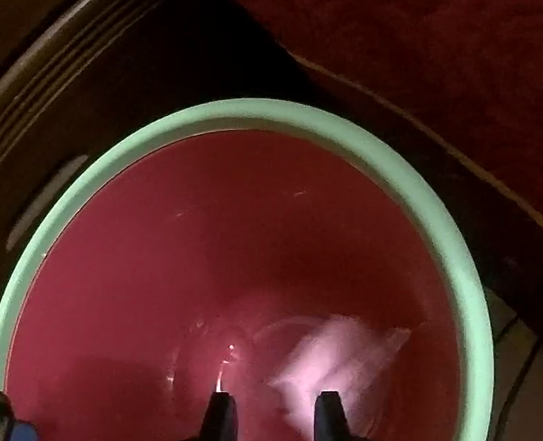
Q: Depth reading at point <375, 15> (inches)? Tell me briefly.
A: Point <375, 15> sits about 6.9 inches away.
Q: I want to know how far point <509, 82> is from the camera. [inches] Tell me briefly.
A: Depth: 5.7 inches.
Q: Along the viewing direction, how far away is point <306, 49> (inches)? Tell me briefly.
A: It's 9.7 inches away.
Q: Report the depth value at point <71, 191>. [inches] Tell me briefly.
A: Around 8.2 inches.
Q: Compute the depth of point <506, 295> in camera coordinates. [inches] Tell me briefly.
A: Estimated at 11.1 inches.
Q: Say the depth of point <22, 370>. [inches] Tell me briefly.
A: 7.8 inches or so.
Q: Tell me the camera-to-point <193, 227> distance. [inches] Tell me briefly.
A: Approximately 9.6 inches.
